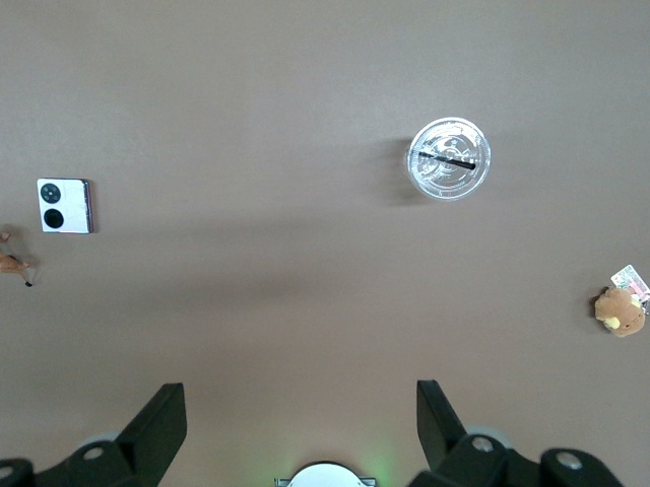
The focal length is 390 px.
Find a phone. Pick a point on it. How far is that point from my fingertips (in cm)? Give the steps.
Where the fingertips would meet: pixel (301, 388), depth ≈ 16.4 cm
Phone: pixel (64, 206), depth ≈ 61.0 cm
Forward = object depth − fingertip depth = 61.0 − 16.4 = 44.6 cm
Right of the fingertips ≈ -40.1 cm
Down from the fingertips ≈ -12.0 cm
Straight-line distance = √(forward² + right² + down²) = √(44.6² + (-40.1)² + (-12.0)²) = 61.2 cm
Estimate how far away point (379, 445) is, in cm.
71.1
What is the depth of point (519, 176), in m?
0.605
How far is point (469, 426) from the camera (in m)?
0.700
